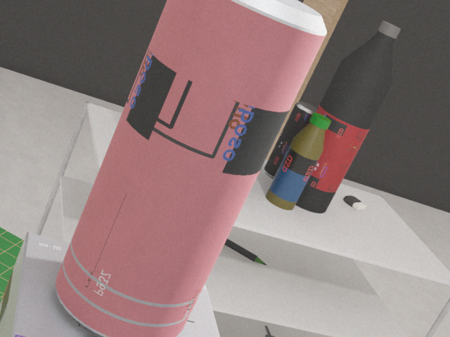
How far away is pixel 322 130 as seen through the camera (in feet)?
3.393

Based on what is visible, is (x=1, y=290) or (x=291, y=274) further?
(x=291, y=274)

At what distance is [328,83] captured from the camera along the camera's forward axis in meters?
3.689

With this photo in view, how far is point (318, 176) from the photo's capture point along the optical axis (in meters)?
1.084

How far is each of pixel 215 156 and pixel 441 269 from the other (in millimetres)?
981

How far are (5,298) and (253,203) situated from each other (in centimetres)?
75.4

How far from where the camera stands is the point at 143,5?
3.280 m

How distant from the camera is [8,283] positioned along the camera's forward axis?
0.982ft

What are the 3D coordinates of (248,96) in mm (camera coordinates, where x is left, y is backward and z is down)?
(-7, -216, -22)

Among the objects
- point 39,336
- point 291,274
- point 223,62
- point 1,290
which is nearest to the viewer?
point 223,62

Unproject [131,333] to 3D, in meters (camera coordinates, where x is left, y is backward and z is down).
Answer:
(0.033, -0.246, 0.058)

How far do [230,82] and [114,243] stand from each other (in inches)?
2.72

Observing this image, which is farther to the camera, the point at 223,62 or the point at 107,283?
the point at 107,283

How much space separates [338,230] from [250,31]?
90.1 centimetres

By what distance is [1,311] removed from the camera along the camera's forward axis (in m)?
0.294

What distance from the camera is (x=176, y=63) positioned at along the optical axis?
0.711ft

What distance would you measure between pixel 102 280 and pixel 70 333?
0.024 m

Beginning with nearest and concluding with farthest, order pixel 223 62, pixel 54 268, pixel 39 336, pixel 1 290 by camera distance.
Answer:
pixel 223 62
pixel 39 336
pixel 54 268
pixel 1 290

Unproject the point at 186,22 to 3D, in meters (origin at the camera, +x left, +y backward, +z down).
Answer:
(0.012, -0.214, -0.045)

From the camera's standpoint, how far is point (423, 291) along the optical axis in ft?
9.666

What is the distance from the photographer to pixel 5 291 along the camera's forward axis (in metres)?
0.300

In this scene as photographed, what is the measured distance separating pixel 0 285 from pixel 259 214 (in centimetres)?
51.1
